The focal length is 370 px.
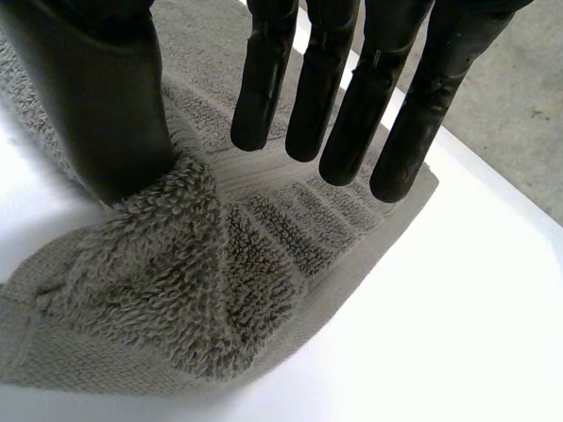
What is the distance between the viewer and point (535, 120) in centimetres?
61.0

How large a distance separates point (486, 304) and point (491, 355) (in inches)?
1.79

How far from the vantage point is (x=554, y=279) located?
15.05 inches

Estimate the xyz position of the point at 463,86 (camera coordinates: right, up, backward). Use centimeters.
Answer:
(31.4, 21.6, -64.0)

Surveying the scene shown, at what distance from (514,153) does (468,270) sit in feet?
1.530

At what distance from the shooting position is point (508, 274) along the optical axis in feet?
1.058

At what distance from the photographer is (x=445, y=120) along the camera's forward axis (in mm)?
670

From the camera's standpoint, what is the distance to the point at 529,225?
501mm

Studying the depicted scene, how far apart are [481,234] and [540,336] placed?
105 millimetres

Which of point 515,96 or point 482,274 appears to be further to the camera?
point 515,96

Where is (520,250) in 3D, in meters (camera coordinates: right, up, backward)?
(0.248, -0.041, -0.388)

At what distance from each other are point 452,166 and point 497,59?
253mm

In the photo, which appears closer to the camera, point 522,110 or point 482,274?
point 482,274

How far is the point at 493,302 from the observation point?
27.0 cm

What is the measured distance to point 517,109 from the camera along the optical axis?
616 mm

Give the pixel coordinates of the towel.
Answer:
(184, 281)

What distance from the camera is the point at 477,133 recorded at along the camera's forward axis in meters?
0.655

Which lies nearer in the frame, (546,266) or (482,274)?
(482,274)
